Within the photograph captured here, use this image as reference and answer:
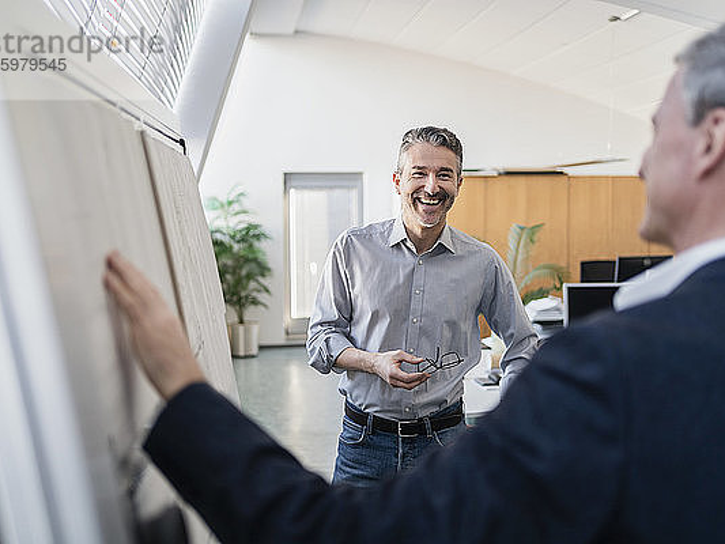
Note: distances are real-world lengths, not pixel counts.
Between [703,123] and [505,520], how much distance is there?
17.8 inches

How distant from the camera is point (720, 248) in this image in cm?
75

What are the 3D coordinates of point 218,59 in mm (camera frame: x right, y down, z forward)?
(-612, -904, 3108)

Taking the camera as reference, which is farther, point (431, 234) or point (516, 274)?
point (516, 274)

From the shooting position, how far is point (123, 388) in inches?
28.3

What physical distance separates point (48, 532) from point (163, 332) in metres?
0.25

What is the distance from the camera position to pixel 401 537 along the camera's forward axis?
2.28 feet

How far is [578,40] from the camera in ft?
26.9

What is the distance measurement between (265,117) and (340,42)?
144 cm

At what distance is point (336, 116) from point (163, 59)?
7.73 meters

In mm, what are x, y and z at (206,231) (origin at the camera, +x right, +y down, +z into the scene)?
(-341, -88, 1597)

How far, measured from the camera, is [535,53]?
8.98 metres

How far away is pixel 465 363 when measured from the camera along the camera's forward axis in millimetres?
2378

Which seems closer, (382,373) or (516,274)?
(382,373)

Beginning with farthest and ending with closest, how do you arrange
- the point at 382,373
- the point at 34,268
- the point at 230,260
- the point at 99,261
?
the point at 230,260 → the point at 382,373 → the point at 99,261 → the point at 34,268

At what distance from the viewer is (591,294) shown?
402cm

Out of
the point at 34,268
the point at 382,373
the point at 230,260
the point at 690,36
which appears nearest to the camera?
the point at 34,268

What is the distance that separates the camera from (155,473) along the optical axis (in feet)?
2.65

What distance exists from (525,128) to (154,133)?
9674 mm

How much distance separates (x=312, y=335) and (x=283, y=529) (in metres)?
1.71

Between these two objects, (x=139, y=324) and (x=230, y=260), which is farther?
(x=230, y=260)

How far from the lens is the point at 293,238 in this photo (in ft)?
33.5

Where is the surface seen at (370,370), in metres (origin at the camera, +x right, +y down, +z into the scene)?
(0.02, 0.30, 2.20)
